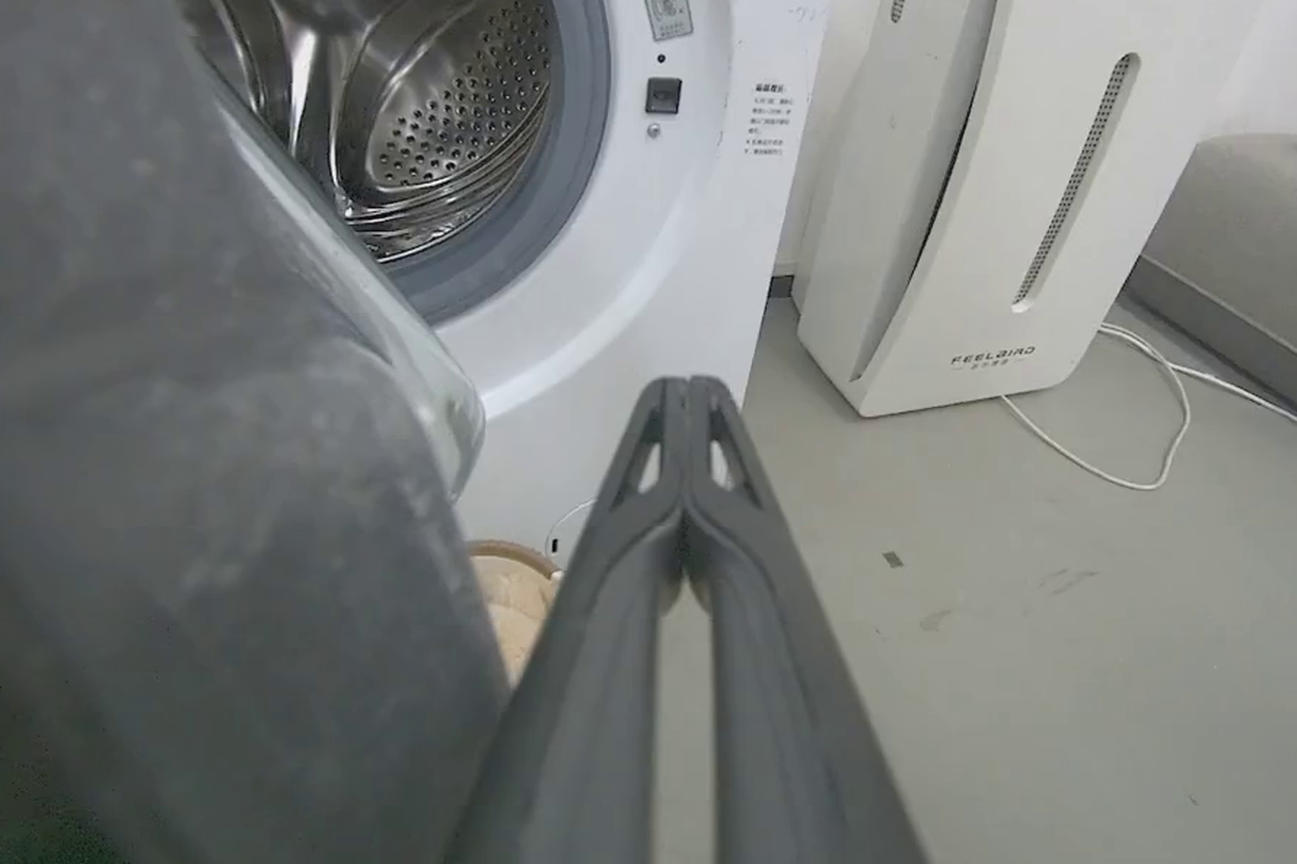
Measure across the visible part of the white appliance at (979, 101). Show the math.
Actual size ≈ 40.6 cm
Opposite edges: (862, 66), (1182, 164)
Apparent size = √((1182 - 862)² + (164 - 66)²) = 335 px
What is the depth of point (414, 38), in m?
0.71
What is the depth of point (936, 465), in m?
0.93
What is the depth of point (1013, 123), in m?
0.73
